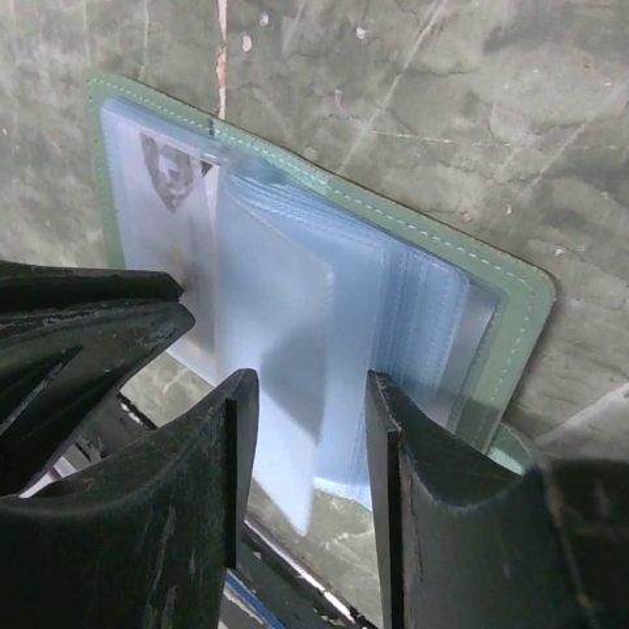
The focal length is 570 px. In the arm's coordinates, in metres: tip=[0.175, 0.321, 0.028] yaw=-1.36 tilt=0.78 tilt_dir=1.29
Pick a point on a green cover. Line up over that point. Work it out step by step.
Green cover: pixel (506, 274)
Where the gripper would land: (343, 362)
Gap right in the picture ≈ 0.040 m
Gap up in the picture ≈ 0.038 m
Picture right, in the arm's axes = (cos(yaw), sin(yaw)) = (cos(-1.36), sin(-1.36)) = (0.209, -0.978)
Picture up, in the arm's axes = (-sin(yaw), cos(yaw)) = (0.978, 0.209)
Move = gap right * picture right + gap up * picture up = 0.040 * (0.209, -0.978) + 0.038 * (0.978, 0.209) = (0.046, -0.031) m
Goal = tip + move = (0.175, 0.321) + (0.046, -0.031) = (0.221, 0.290) m
Length of the move = sqrt(0.046^2 + (-0.031)^2) = 0.055 m
Lined up before the move (within 0.02 m)? 0.055 >= 0.02, so no
